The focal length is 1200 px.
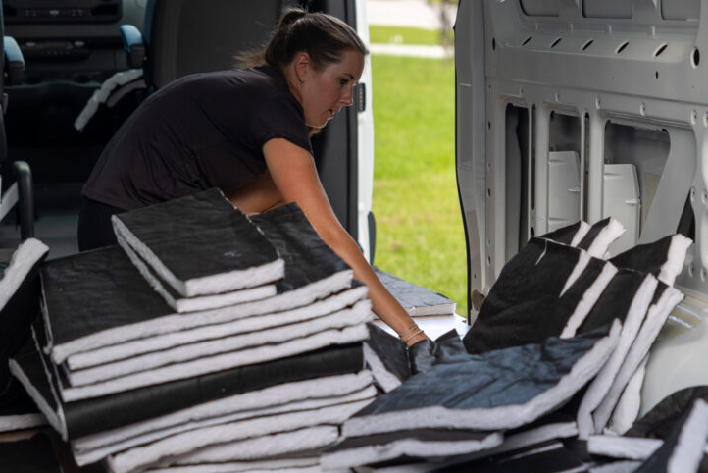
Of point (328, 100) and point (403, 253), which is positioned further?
point (403, 253)

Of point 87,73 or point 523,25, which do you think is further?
point 87,73

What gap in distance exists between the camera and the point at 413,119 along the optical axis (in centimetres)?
1469

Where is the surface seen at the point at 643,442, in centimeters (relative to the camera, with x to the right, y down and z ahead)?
(32, 23, 131)

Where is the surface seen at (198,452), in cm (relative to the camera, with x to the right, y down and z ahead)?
(-19, 26, 146)

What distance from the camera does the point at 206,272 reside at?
4.63 ft

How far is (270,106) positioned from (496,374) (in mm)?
1636

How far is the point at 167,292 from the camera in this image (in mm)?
1435

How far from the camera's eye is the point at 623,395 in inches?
60.4

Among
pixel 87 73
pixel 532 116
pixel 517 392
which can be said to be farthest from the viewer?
pixel 87 73

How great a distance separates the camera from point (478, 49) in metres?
2.60

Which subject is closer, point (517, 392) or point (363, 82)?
point (517, 392)

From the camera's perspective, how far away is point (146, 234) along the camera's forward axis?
1.62 m

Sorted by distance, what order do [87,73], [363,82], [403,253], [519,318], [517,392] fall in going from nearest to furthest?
1. [517,392]
2. [519,318]
3. [363,82]
4. [87,73]
5. [403,253]

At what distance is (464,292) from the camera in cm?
948

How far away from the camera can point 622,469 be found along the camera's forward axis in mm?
1315

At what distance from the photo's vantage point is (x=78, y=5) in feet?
22.2

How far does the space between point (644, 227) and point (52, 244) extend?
151 inches

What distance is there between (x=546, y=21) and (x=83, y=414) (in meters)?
1.39

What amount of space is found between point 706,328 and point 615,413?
0.25 meters

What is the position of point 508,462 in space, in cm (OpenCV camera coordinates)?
(17, 25, 134)

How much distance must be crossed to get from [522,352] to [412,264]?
833 centimetres

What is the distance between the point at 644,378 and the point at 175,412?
2.02 feet
